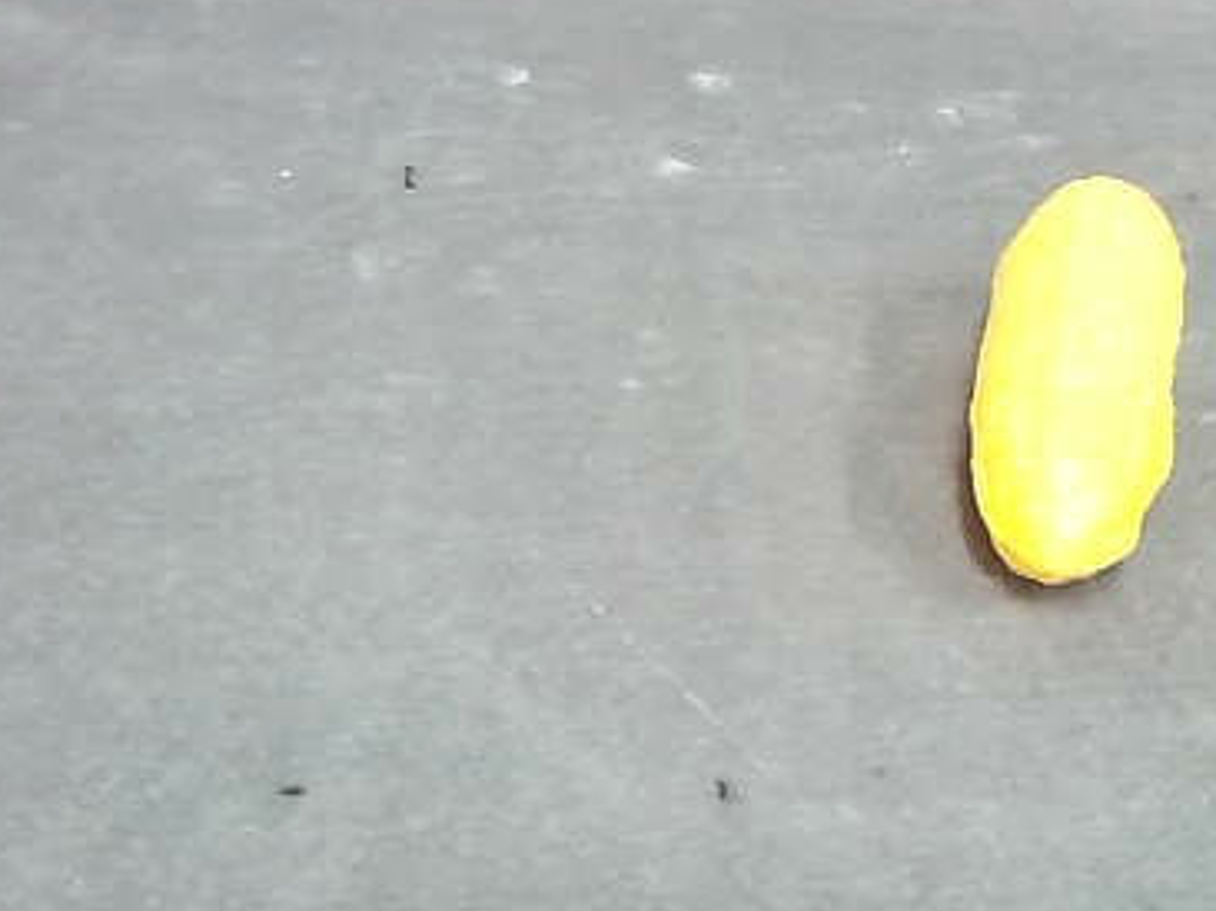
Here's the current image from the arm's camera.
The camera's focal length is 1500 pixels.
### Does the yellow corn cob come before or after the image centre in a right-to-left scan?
before

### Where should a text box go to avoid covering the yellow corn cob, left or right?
left

